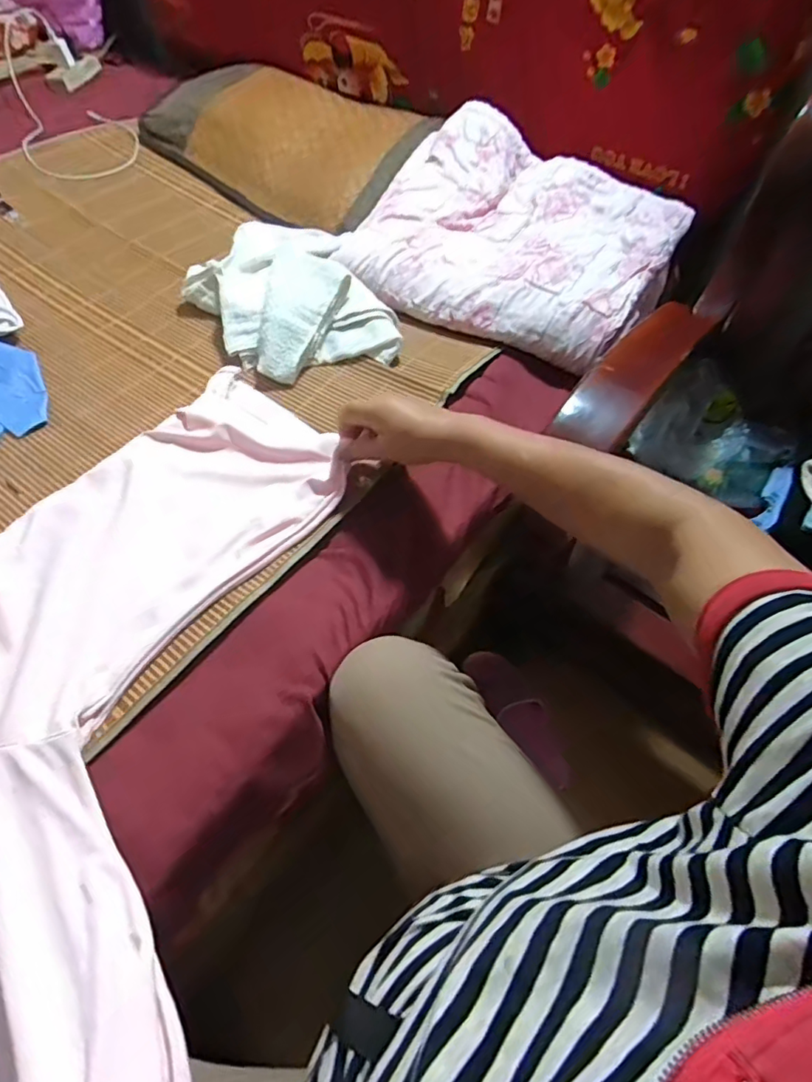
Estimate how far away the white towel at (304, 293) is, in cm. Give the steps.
Edges: (266, 223), (385, 366)
Physical span ~ 25.8 cm
Span in the image = sqrt((385 - 266)**2 + (366 - 223)**2) = 186 px
Focal length ~ 560 px
Distance = focal length * physical span / span in the image = 560 * 25.8 / 186 = 77.7 cm
